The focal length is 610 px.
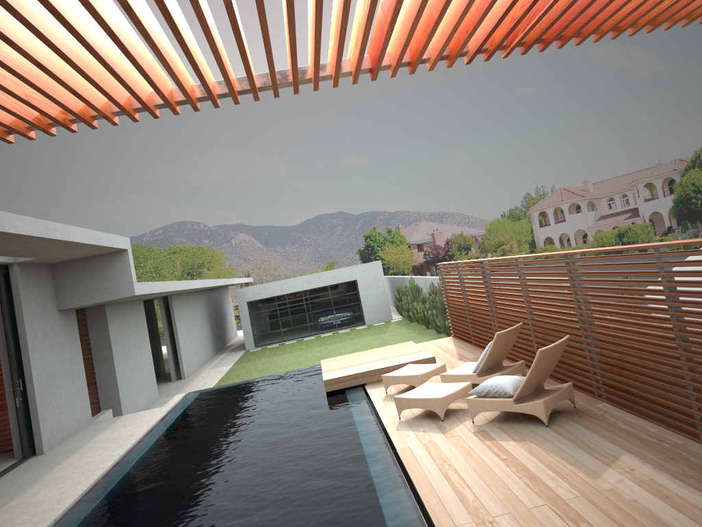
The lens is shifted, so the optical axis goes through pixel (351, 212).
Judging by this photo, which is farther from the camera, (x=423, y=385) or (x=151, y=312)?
(x=151, y=312)

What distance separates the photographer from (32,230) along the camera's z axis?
7.90 metres

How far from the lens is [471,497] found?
5.05 meters

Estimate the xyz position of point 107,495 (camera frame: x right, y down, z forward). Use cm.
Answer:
(-289, 334, 717)

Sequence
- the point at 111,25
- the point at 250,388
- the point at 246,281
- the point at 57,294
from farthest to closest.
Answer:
the point at 246,281, the point at 250,388, the point at 57,294, the point at 111,25

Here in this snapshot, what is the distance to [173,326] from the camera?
21383 mm

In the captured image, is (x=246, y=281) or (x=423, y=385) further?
(x=246, y=281)

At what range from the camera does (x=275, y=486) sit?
6315mm

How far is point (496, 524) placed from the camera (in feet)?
14.7

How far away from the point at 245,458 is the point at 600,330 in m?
4.52

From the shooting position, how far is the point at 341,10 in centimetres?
245

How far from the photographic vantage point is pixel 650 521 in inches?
161

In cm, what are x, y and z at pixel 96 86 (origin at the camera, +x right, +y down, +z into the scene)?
(-113, -56, 270)

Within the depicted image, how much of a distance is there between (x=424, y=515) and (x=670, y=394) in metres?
3.62

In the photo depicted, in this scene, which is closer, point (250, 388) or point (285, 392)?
point (285, 392)

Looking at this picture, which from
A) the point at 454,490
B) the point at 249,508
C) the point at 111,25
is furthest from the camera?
the point at 249,508

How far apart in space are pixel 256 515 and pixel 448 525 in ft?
6.40

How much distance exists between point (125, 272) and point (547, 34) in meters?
10.4

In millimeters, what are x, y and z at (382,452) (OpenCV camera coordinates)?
(353, 2651, 6701)

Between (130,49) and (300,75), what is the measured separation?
1.07 m

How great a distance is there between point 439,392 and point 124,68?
6256mm

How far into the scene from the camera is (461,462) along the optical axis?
19.3 ft

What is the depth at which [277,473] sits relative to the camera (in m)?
6.72
